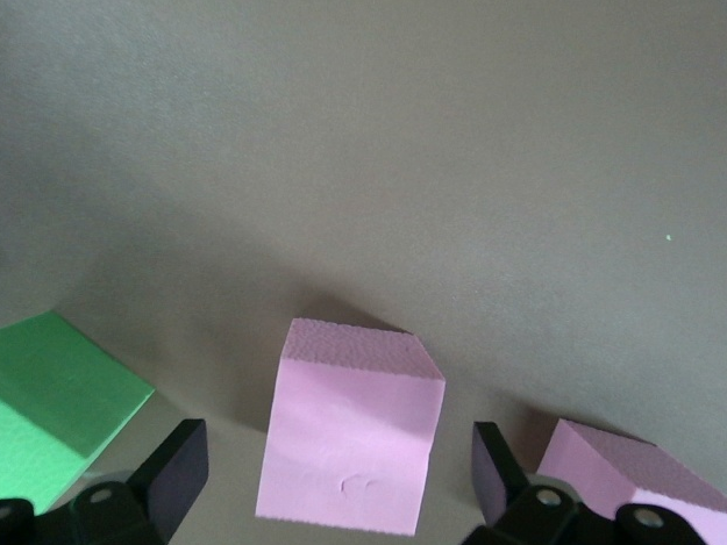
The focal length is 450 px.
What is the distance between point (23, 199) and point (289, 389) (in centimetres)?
14.8

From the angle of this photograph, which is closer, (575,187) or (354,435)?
(354,435)

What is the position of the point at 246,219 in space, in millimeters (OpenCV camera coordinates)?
(-53, -24, 204)

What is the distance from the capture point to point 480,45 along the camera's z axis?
200 millimetres

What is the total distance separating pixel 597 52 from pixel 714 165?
8.1cm

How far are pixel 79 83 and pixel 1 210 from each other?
6.5 centimetres

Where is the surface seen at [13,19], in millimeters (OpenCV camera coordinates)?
(-143, -103, 186)

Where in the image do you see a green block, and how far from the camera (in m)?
[57,406], 0.164 m

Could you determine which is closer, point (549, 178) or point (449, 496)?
point (549, 178)

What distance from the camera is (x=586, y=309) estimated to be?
0.222 metres

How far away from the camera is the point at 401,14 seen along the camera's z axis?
196 millimetres

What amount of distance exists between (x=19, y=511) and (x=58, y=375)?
9.1 centimetres

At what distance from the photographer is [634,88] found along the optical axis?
0.208 m

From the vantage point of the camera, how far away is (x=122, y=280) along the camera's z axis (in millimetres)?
204

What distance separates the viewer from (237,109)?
0.646 ft

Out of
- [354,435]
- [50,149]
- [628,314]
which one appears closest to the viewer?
[354,435]

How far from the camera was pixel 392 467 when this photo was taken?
0.525 feet

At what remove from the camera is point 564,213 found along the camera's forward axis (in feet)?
0.702
